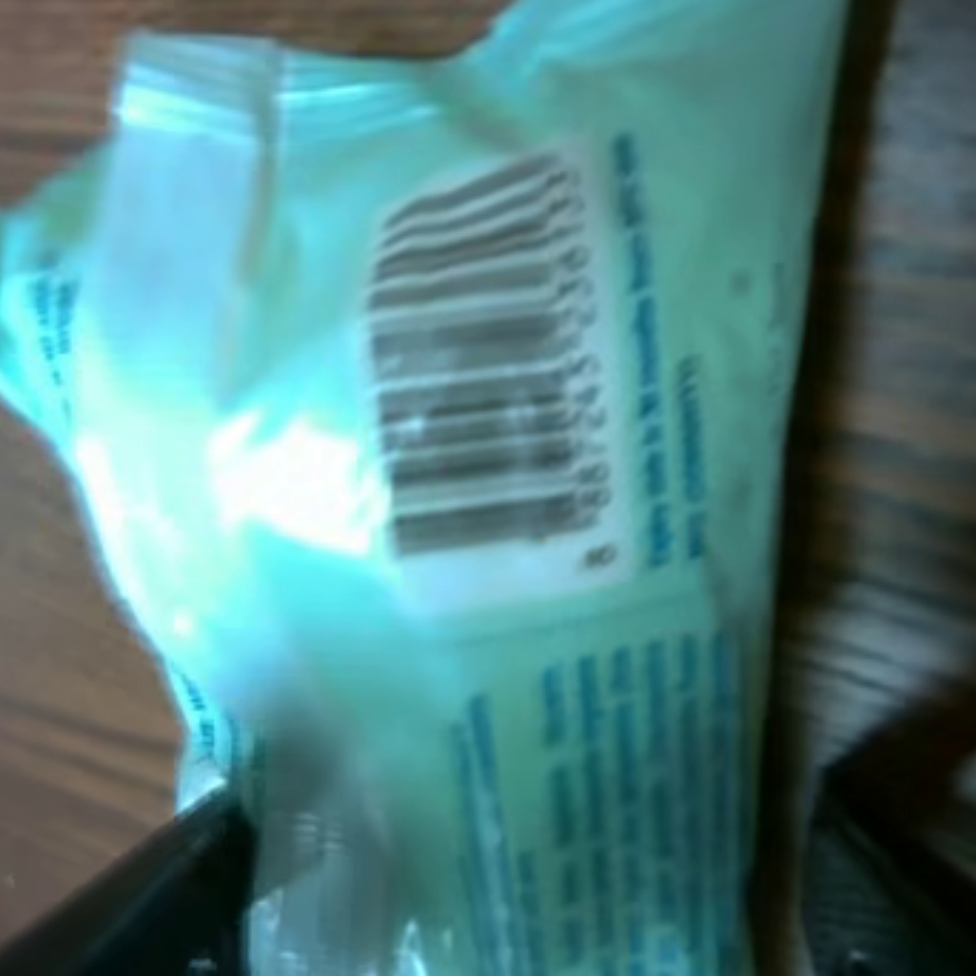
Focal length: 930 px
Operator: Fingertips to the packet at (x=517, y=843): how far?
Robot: 1.7 centimetres.
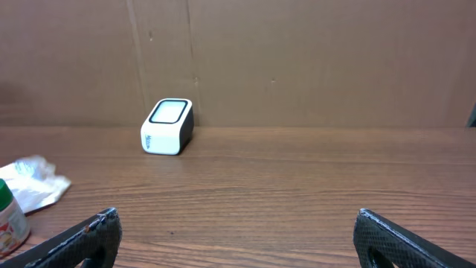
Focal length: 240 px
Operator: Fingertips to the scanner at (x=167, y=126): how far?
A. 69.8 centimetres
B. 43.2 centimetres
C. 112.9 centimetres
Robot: B. 43.2 centimetres
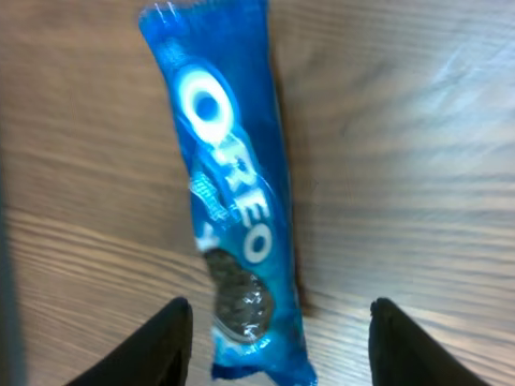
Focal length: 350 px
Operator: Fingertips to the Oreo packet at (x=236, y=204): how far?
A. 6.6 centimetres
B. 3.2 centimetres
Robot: A. 6.6 centimetres
